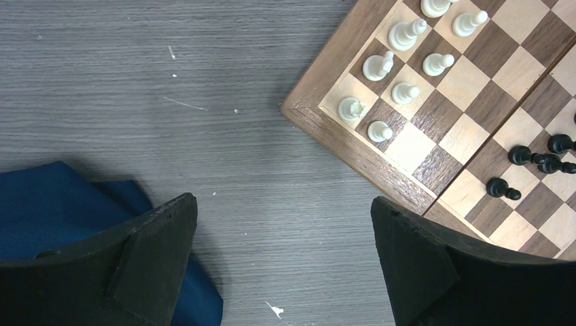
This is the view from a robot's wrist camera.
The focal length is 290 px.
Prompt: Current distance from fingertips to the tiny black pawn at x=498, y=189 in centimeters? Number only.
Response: 18.3

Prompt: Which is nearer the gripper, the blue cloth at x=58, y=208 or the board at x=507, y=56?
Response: blue cloth

